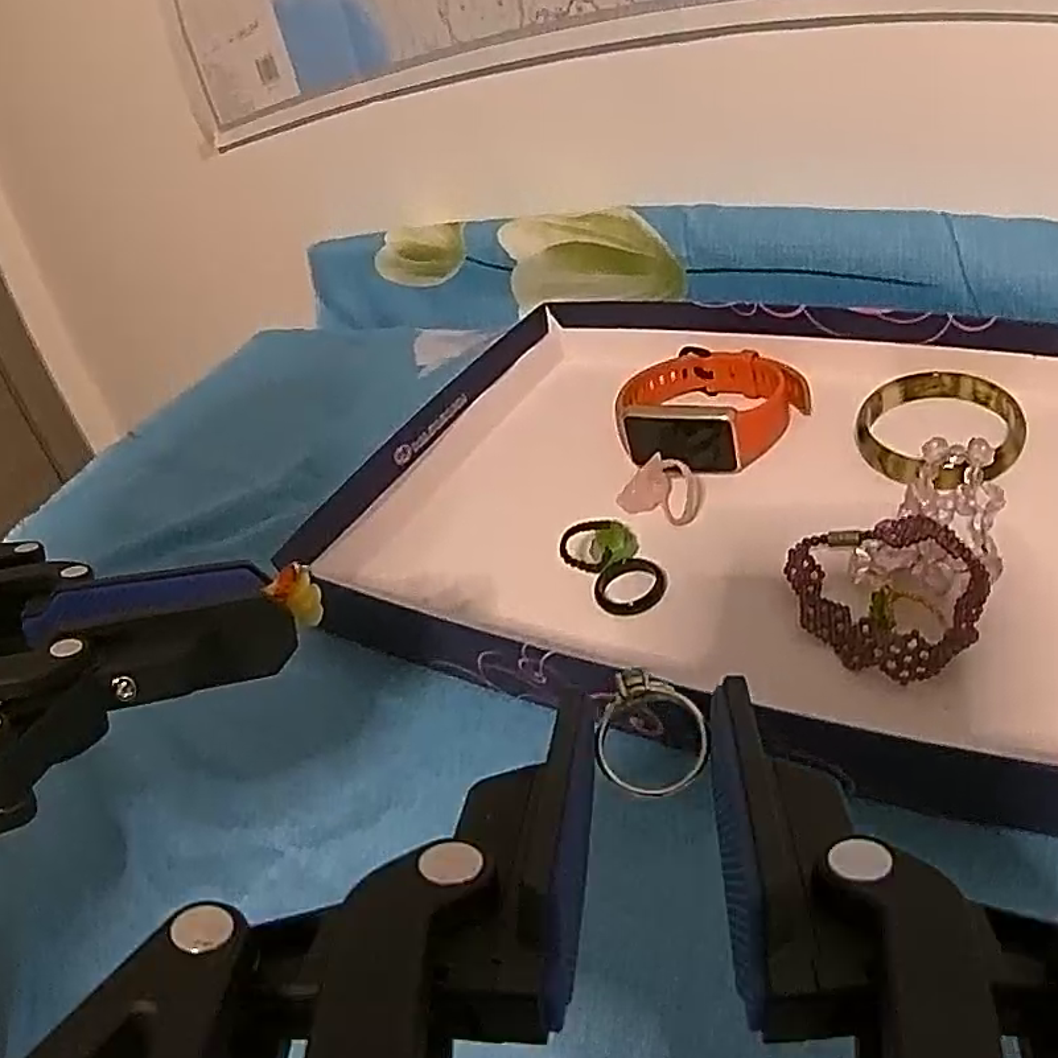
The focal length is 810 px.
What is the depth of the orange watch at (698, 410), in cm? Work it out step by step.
Real size ~ 6.3 cm
Opposite edges: (616, 406), (790, 415)
Apparent size = sqrt((790 - 616)**2 + (415 - 406)**2) = 174 px
Depth = focal length * real size / apparent size = 810 * 6.3 / 174 = 29.3 cm
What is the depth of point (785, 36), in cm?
32.2
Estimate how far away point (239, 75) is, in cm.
50.6
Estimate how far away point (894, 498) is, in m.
0.257
